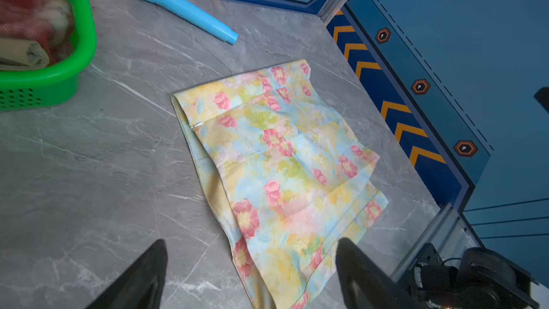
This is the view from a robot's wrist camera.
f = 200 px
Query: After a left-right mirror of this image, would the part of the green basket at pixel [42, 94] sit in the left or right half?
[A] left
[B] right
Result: B
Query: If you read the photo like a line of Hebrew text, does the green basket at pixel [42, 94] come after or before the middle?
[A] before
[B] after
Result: B
